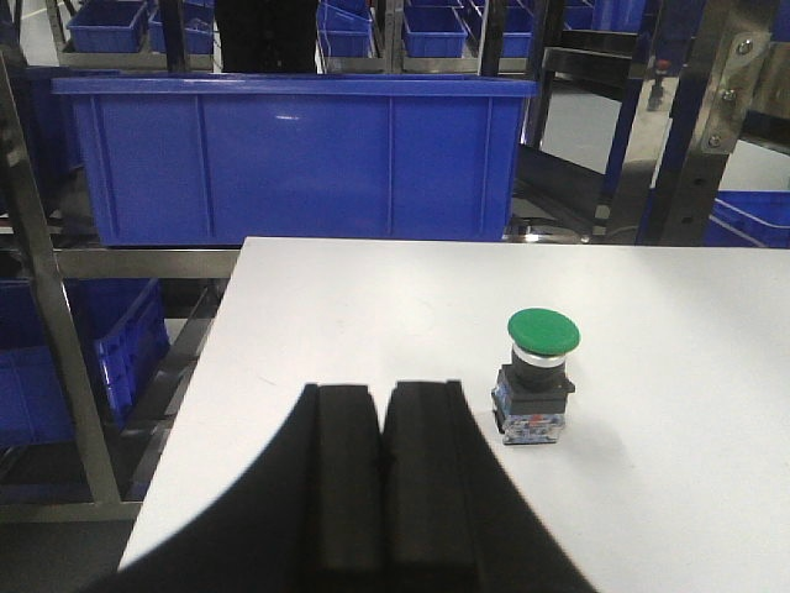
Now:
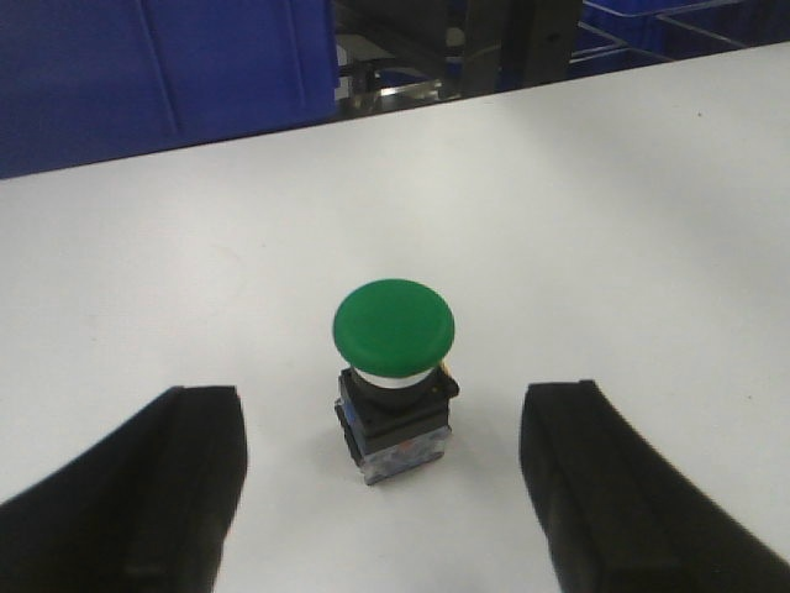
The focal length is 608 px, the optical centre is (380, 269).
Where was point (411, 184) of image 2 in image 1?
[556, 290]
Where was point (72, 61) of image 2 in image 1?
[339, 175]
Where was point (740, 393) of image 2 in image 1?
[782, 458]
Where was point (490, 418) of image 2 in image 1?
[592, 431]
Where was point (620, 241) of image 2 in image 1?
[711, 354]
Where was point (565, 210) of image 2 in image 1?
[672, 327]
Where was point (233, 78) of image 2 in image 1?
[437, 204]
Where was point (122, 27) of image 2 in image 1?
[376, 160]
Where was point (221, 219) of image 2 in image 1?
[421, 285]
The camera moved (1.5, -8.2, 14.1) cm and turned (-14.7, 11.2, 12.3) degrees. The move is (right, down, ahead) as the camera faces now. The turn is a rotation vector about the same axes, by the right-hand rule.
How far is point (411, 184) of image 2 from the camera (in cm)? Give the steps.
In image 1: (556, 290)
Lens distortion: small
With the camera's turn undone = (556, 290) rotated by (14.7, -11.2, -12.3) degrees = (420, 109)
Parallax in y = 109 - 184 = -75 px
Pixels from centre = 109 - 269 = -160 px
Depth = (focal length * move down - pixels from centre * move ahead) / parallax = (608 * (-8.2) - (-160) * 14.1) / (-75) = (-4985.6 - (-2256)) / (-75) = -2729.6 / (-75) = 36.4 cm
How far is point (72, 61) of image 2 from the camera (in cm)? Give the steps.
In image 1: (339, 175)
Lens distortion: small
With the camera's turn undone = (339, 175) rotated by (14.7, -11.2, -12.3) degrees = (169, 25)
Parallax in x = 169 - 72 = 97 px
Pixels from centre = 169 - 380 = -211 px
Depth = (focal length * move right - pixels from centre * move ahead) / parallax = (608 * 1.5 - (-211) * 14.1) / 97 = (912 - (-2975.1)) / 97 = 3887.1 / 97 = 40.1 cm
